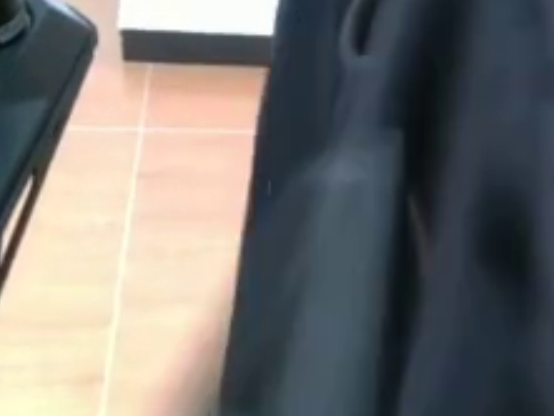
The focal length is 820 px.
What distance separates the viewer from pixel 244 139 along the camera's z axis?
1.696 meters

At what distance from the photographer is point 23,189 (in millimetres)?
512

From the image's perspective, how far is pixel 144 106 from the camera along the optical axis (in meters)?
1.759

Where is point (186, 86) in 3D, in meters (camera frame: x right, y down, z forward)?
(-0.181, -0.262, 1.813)

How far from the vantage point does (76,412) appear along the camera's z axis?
1.255m

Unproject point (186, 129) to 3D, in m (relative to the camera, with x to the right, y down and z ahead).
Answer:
(-0.171, -0.162, 1.710)

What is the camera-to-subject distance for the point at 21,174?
51.1 cm

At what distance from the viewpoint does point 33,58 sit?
0.564 meters

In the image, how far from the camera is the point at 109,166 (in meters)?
1.624

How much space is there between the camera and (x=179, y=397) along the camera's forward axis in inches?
49.95

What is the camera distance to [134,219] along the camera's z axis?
1528 mm

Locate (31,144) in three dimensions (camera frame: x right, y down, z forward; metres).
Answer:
(-0.142, -0.039, 0.527)
